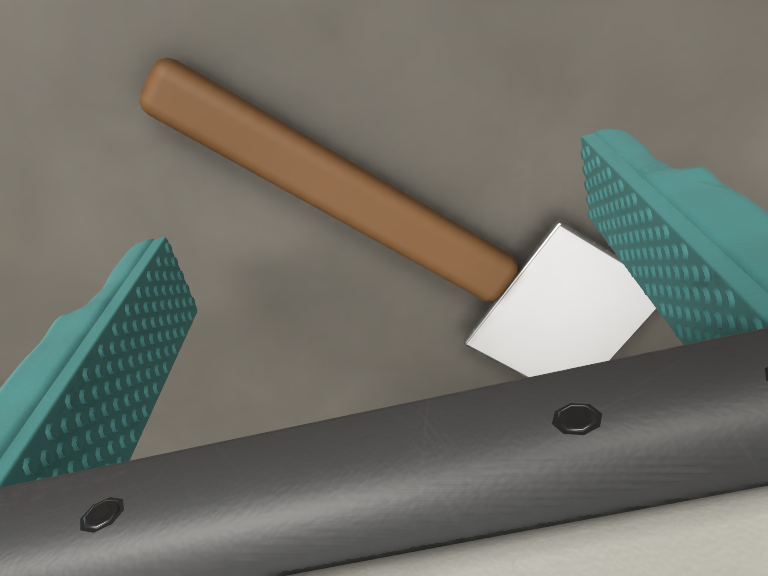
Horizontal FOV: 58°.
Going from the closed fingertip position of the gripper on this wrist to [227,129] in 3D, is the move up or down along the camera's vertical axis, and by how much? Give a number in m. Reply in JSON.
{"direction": "up", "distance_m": 0.030}

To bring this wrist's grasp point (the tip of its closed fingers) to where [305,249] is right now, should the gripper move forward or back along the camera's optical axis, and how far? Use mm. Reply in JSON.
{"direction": "forward", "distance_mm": 48}

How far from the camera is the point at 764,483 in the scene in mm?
58

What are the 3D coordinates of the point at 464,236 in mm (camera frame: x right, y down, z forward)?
(26, -17, 221)

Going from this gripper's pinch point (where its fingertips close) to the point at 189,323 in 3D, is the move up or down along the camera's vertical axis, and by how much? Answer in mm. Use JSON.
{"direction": "down", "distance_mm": 26}

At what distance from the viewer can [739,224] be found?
0.375ft

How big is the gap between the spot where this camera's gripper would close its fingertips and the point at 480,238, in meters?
0.052

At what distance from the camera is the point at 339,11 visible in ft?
0.650

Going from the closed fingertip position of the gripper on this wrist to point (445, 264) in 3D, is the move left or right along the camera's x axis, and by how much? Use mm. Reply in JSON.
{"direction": "right", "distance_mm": 21}

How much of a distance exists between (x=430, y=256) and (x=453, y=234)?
1.0 centimetres

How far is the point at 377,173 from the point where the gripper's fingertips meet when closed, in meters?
0.041

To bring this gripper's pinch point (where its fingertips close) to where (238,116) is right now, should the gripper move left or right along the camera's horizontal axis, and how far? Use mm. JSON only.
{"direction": "left", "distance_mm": 41}

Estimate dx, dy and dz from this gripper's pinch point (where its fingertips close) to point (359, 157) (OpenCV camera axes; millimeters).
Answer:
(-6, -25, 33)

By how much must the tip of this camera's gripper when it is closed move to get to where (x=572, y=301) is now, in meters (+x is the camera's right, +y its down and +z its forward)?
(0.066, 0.021, 0.050)

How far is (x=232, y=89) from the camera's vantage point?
208mm

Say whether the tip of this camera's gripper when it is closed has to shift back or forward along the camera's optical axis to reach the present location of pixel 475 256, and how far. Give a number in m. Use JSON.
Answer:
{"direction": "forward", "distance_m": 0.037}

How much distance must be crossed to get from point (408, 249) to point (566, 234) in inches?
2.03

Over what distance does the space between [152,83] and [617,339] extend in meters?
0.173

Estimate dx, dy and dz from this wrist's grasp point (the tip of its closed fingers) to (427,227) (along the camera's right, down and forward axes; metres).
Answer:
(0.015, -0.003, 0.032)

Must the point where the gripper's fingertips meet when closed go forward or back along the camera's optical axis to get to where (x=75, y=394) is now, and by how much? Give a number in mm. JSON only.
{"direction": "back", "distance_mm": 58}
